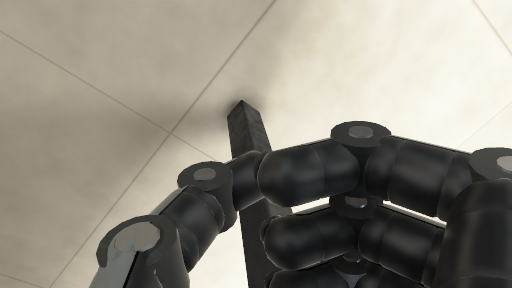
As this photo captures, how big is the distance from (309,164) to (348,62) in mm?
661

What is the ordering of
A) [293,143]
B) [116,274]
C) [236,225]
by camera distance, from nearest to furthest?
[116,274] < [293,143] < [236,225]

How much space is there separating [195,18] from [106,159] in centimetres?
36.5

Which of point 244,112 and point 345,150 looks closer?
point 345,150

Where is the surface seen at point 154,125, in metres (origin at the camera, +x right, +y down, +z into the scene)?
(-0.216, -0.039, 0.708)

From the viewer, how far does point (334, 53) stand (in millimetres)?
680

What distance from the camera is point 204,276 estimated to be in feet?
3.173

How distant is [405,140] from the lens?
8.3cm

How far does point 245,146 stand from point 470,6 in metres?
0.541

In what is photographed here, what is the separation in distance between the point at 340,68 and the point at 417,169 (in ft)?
2.160

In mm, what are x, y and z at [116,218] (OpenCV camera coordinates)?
(-344, 184, 820)

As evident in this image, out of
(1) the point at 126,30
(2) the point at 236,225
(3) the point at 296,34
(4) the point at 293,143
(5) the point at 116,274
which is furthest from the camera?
(2) the point at 236,225

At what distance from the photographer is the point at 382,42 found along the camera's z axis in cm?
68.2

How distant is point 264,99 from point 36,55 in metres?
0.437

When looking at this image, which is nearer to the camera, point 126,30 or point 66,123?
point 126,30

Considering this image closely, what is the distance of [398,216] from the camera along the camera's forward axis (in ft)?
0.303

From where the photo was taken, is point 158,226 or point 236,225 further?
point 236,225

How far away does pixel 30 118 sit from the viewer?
0.666 metres

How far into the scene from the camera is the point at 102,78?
64.5 centimetres

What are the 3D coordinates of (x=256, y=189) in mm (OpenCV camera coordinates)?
(0, 17, 121)

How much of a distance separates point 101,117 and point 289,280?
0.673m

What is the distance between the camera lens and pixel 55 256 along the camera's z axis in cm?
85.5

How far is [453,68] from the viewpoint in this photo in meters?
0.733
